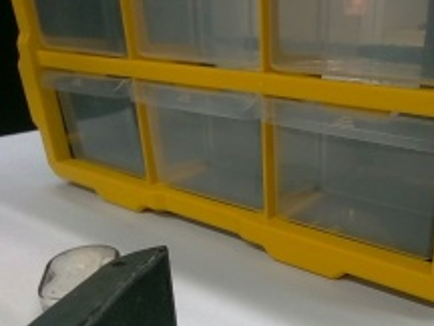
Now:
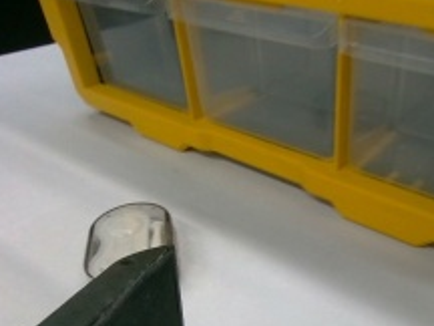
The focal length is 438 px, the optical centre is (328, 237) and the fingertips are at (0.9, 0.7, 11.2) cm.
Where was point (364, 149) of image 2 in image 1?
[292, 203]
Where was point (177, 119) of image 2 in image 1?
[135, 184]
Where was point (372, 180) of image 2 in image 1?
[297, 225]
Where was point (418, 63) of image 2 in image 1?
[318, 127]
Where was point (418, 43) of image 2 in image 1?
[319, 113]
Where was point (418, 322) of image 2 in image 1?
out of view
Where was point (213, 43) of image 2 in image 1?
[172, 125]
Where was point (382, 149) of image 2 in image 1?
[309, 204]
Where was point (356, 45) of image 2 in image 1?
[275, 116]
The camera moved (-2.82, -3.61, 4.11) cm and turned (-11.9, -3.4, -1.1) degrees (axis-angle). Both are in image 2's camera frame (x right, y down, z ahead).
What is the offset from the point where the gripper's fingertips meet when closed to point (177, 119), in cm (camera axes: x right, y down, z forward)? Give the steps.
Match in image 1: (135, 184)
Lens distortion: small
Without the rotation = (135, 184) rotated by (11.9, 3.4, 1.1) degrees = (159, 87)
Parallax in y = 87 - 119 = -32 px
Pixels from centre = 87 - 237 = -150 px
Depth = (focal length × move down - pixels from centre × move ahead) / parallax = (438 × (-3.61) - (-150) × 4.11) / (-32) = (-1581.18 - (-616.5)) / (-32) = -964.68 / (-32) = 30.1 cm
Right of the camera = (x - centre x) × depth / focal length = (177 - 328) × 30.1 / 438 = -10.4 cm
Down from the camera = (y - centre y) × depth / focal length = (119 - 237) × 30.1 / 438 = -8.1 cm
Offset = (right, down, depth) - fingertips = (-10.4, -8.1, 30.1) - (0.9, 0.7, 11.2) = (-11.3, -8.8, 18.9) cm
Would closing now pinch that exact spot? no
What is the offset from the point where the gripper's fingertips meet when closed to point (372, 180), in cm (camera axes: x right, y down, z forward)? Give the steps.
Match in image 1: (297, 225)
Lens distortion: small
Without the rotation = (297, 225) rotated by (11.9, 3.4, 1.1) degrees = (324, 132)
Parallax in x = 324 - 372 = -48 px
Pixels from centre = 324 - 328 = -4 px
Depth = (focal length × move right - pixels from centre × move ahead) / parallax = (438 × (-2.82) - (-4) × 4.11) / (-48) = (-1235.16 - (-16.44)) / (-48) = -1218.72 / (-48) = 25.4 cm
Right of the camera = (x - centre x) × depth / focal length = (372 - 328) × 25.4 / 438 = 2.6 cm
Down from the camera = (y - centre y) × depth / focal length = (180 - 237) × 25.4 / 438 = -3.3 cm
Offset = (right, down, depth) - fingertips = (2.6, -3.3, 25.4) - (0.9, 0.7, 11.2) = (1.7, -4.0, 14.2) cm
Would closing now pinch that exact spot? no
